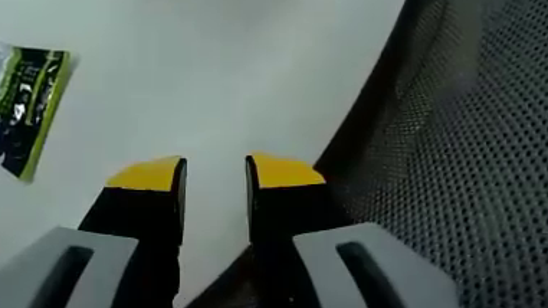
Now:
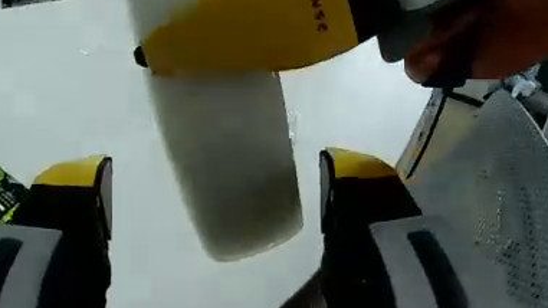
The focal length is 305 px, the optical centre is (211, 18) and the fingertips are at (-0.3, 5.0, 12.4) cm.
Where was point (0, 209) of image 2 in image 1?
[27, 90]
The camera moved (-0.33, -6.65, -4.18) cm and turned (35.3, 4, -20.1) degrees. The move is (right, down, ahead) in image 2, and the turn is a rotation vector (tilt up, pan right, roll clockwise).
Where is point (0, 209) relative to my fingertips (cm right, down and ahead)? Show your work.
In image 1: (27, 90)
Lens distortion: too large to triangulate
Depth ~ 19.8 cm
Right of the camera ~ -20.6 cm
Down from the camera ~ 18.6 cm
From the fingertips = (right, down, depth) - fingertips = (-20.6, 18.6, 19.8) - (-0.3, 5.0, 12.4) = (-20.3, 13.6, 7.4) cm
Would the fingertips close on that exact spot? no
